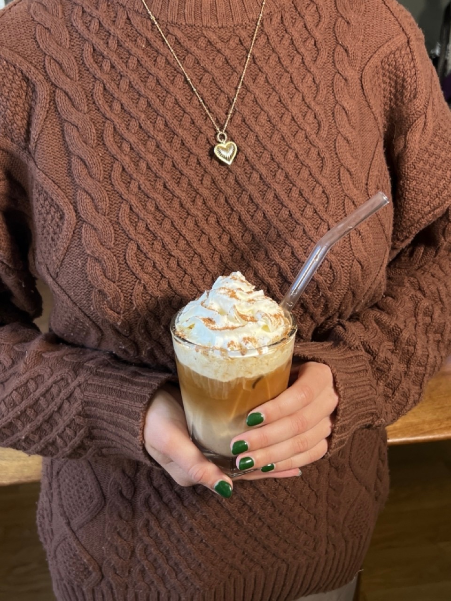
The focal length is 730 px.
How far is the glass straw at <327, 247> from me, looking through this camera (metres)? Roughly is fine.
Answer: 0.52
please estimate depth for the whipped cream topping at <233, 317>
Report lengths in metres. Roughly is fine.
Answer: 0.48
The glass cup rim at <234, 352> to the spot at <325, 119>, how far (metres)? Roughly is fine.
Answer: 0.22
